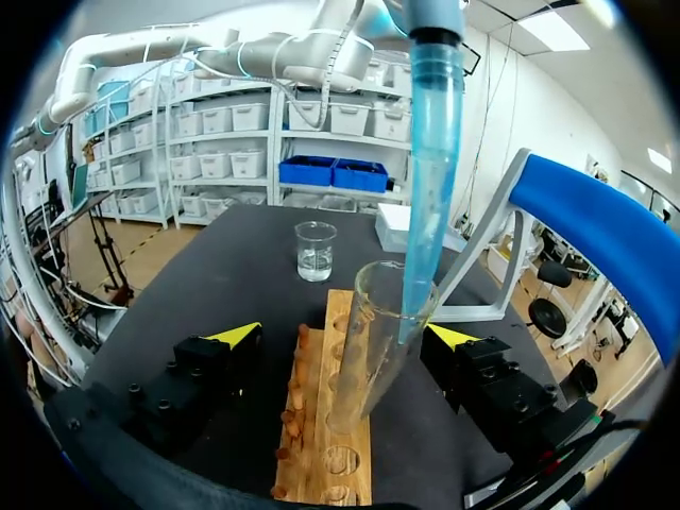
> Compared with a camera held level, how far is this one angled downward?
Around 32 degrees.
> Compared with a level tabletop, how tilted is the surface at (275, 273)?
Around 0 degrees.
